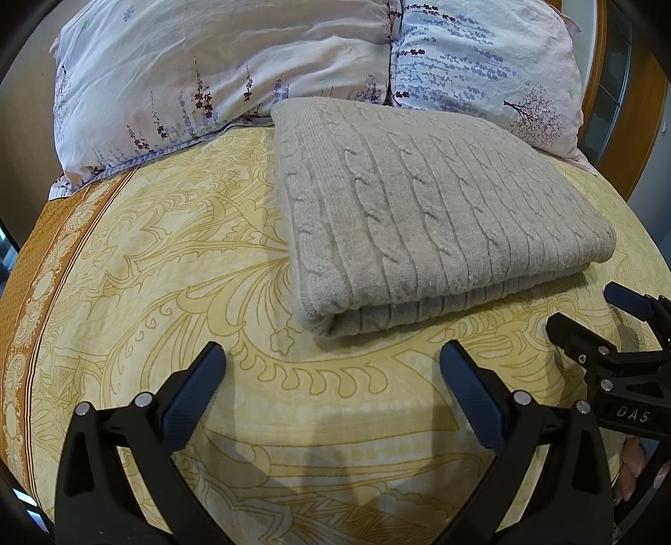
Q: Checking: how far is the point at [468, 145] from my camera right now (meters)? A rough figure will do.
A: 0.14 meters
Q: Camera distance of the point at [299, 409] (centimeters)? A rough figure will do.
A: 9 centimeters
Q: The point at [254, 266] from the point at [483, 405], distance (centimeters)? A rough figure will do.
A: 13 centimeters
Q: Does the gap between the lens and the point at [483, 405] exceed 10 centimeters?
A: No
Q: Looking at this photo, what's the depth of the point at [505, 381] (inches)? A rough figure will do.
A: 4 inches
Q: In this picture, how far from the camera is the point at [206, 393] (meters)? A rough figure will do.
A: 0.08 meters
